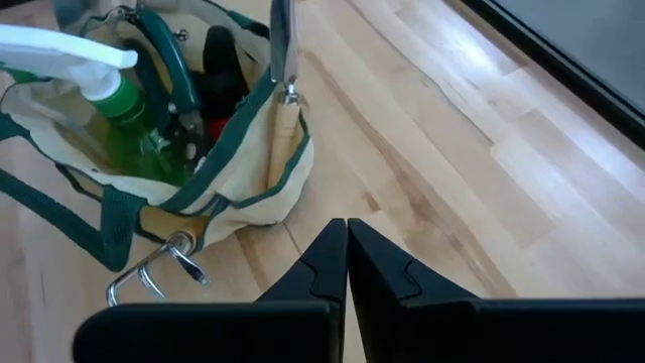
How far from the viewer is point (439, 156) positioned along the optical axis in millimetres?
340

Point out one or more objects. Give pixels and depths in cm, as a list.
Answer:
- spray bottle (111, 86): 22.4 cm

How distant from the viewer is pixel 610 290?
0.275 metres

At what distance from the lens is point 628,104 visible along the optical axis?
348mm

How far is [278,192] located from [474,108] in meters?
0.264

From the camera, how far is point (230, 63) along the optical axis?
237 mm

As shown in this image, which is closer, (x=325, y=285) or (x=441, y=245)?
(x=325, y=285)

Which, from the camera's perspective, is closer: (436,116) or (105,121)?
(105,121)

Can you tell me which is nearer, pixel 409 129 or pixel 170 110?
pixel 170 110

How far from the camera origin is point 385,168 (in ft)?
1.096

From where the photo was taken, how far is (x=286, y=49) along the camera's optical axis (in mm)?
199

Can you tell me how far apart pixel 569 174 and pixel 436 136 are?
0.135 meters

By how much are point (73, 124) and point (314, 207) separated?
202 millimetres

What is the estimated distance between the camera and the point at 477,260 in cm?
28.9

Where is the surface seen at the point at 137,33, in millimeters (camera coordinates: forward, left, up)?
(236, 133, 107)

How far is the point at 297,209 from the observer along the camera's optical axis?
12.41 inches

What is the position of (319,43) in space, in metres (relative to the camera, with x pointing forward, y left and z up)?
(0.421, 0.001, 0.176)
